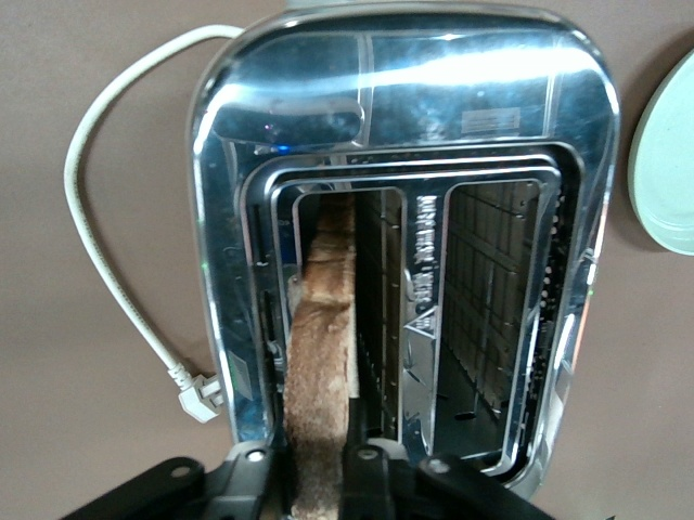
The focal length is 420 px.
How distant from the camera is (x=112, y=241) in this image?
0.30 m

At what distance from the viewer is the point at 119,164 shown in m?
0.28

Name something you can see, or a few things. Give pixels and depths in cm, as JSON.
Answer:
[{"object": "slice", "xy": [320, 347], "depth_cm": 12.6}]

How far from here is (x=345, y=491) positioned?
0.09 meters

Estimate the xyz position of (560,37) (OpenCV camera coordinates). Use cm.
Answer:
(6.6, -7.1, 13.1)

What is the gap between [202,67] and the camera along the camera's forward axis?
0.886ft

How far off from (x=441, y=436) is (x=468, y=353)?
0.04 metres

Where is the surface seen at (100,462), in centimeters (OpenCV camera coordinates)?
(-21.9, 17.3, 36.5)

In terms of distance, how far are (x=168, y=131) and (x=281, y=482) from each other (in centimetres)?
24.2

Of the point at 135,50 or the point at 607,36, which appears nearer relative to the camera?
the point at 135,50

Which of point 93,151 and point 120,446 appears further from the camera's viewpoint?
point 120,446

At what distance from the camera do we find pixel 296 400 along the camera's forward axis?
124mm

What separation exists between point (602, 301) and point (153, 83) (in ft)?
1.42

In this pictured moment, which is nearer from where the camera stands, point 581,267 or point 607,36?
point 581,267

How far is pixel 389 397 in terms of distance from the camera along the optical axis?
0.607 ft

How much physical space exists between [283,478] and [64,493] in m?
0.36

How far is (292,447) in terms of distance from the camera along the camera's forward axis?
127 millimetres

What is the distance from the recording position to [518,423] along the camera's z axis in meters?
0.20
